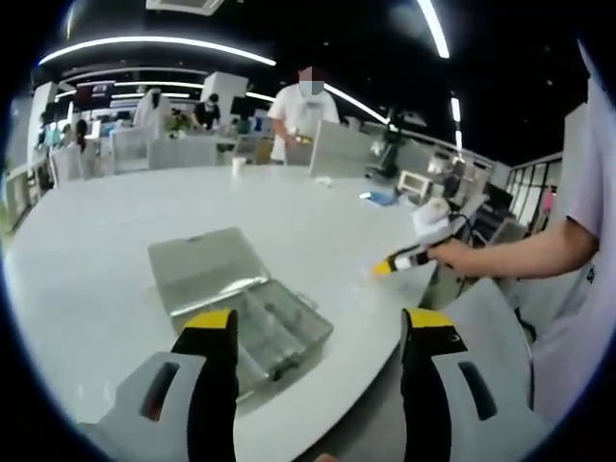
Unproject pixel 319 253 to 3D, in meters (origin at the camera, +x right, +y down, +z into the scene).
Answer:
(0.007, 0.070, 0.463)

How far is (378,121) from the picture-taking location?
15.595ft

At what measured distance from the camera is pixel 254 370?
154 millimetres

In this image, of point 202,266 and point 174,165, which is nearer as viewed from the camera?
point 202,266

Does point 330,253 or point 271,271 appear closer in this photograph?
point 271,271

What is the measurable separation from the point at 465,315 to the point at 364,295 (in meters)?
0.194

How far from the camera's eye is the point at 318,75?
1.358 metres

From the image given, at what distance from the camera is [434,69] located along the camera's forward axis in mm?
2250

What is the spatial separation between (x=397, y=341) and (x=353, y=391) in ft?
0.387

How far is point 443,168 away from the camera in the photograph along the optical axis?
14.801ft

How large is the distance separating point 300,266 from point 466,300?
0.307 metres

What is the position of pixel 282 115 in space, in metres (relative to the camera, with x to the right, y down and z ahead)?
(-0.272, -0.865, 1.491)

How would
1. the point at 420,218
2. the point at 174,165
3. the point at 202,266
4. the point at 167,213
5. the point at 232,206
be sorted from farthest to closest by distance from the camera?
the point at 174,165, the point at 232,206, the point at 167,213, the point at 420,218, the point at 202,266

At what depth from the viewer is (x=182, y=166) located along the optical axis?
94.9 cm

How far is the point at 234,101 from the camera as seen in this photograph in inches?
120.17

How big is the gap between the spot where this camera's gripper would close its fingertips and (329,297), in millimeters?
227

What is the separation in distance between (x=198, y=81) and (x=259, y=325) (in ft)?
22.748

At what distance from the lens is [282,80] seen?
14.378 ft

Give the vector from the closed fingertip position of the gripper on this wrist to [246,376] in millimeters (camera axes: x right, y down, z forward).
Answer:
(-67, 105, 30)

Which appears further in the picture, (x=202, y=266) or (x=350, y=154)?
(x=350, y=154)

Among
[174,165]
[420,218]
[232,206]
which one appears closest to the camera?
[420,218]

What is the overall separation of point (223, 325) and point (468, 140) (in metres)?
6.026

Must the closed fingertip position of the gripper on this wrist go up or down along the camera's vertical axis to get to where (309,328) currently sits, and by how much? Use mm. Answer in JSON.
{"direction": "down", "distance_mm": 75}

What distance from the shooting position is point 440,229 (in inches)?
12.33

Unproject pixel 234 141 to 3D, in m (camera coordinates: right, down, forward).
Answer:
(-1.181, -1.167, 2.641)

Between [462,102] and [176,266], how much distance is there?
469.4cm

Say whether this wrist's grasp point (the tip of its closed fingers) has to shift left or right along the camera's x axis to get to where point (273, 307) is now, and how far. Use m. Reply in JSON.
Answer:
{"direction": "left", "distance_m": 0.051}
